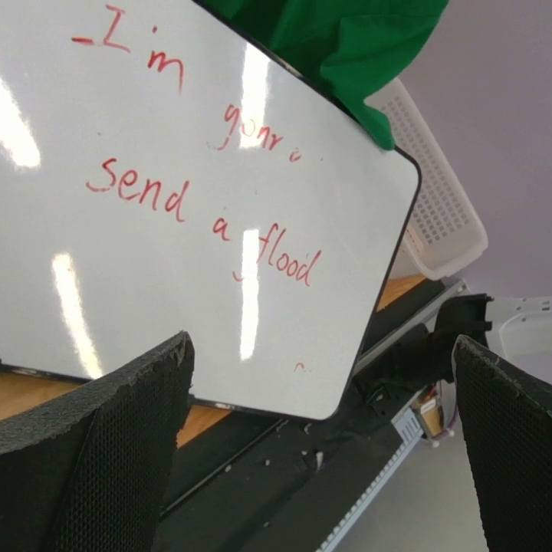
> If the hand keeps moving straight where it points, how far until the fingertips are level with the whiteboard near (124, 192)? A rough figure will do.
20 cm
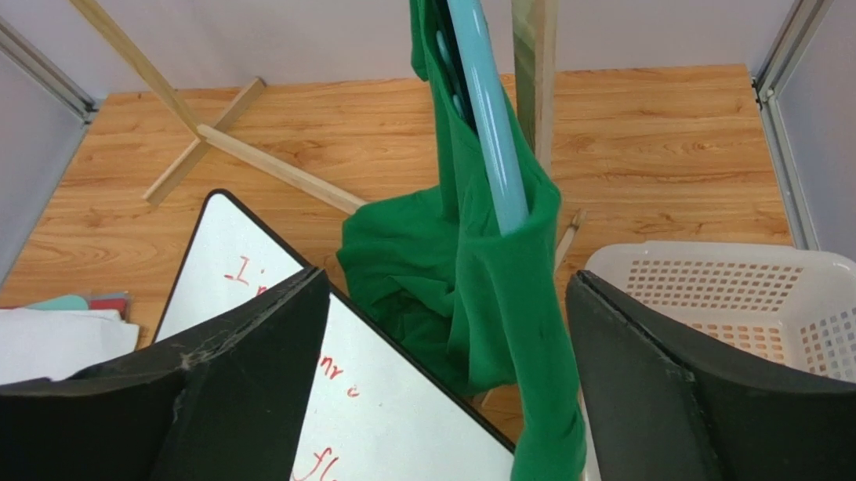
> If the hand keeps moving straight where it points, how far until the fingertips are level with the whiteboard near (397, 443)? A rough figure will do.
4 cm
